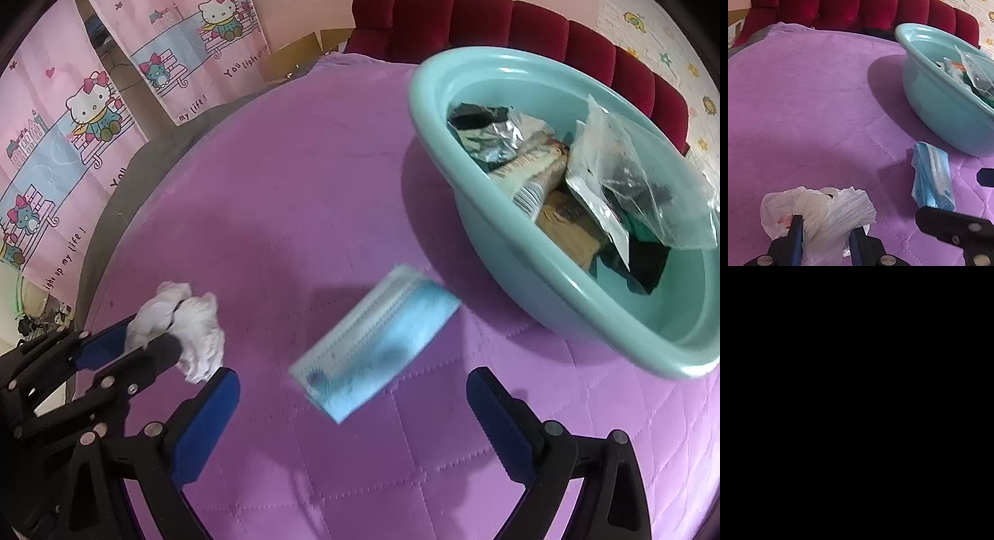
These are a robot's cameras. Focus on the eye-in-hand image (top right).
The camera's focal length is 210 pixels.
Quick one: depth of the purple quilted bedspread at (768, 124)?
The camera is 0.207 metres from the purple quilted bedspread at (768, 124).
Checking: how far is the spot at (859, 100) from the purple quilted bedspread at (768, 124)?
~0.121 metres
How far from the camera would you say the spot at (933, 19) is?
It's 0.938 metres away.
the spot at (859, 100) further than 0.2 metres from cam
True or false?
true
Report the depth value at the spot at (984, 129).
Approximately 0.198 metres.
camera to the spot at (822, 109) distance pls
0.243 metres or so.
